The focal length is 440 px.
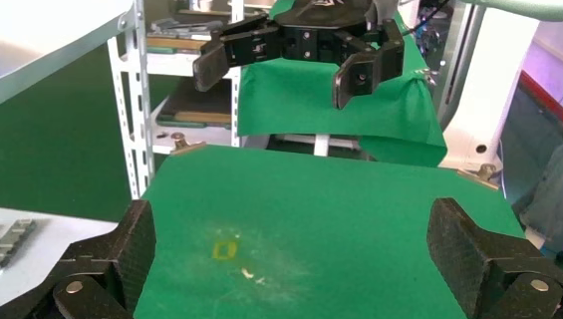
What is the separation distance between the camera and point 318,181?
702mm

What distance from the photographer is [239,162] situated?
2.385 feet

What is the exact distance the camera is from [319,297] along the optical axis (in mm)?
507

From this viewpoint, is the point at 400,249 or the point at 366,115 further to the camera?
the point at 366,115

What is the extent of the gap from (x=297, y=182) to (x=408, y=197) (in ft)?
0.571

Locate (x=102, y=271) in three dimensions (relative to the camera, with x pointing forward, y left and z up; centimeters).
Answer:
(11.2, 4.8, -3.0)

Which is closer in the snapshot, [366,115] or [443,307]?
[443,307]

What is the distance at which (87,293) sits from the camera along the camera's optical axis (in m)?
0.102

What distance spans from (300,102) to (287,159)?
19.04 inches

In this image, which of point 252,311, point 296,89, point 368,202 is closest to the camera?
point 252,311

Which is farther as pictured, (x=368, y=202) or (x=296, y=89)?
(x=296, y=89)

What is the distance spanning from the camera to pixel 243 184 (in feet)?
2.224

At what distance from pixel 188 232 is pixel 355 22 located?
1.160 ft

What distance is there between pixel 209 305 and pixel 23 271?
0.311 m

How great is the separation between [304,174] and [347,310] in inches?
10.51

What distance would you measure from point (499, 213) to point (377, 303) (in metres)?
0.288

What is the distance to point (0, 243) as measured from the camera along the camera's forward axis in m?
0.620

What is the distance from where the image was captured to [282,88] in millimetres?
1184

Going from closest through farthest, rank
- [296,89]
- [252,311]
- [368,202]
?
[252,311] → [368,202] → [296,89]

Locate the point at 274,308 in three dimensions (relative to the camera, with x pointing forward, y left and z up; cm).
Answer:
(48.8, 0.8, -17.1)

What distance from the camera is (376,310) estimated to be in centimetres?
49.9

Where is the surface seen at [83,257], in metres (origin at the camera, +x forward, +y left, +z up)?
(0.118, 0.056, -0.028)

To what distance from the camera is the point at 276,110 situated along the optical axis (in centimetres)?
121.5
